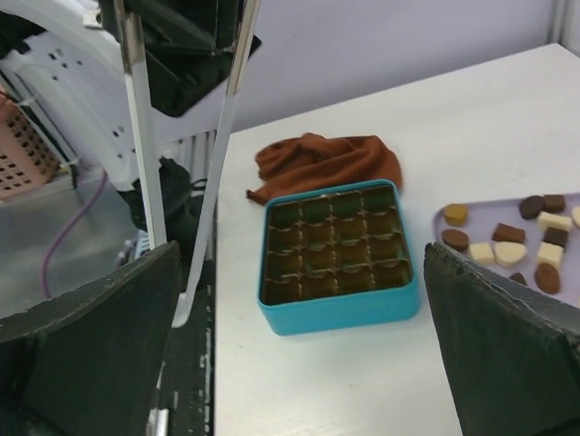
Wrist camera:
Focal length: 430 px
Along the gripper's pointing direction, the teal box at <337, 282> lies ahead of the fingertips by 16.0 centimeters.
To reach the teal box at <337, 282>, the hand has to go right.
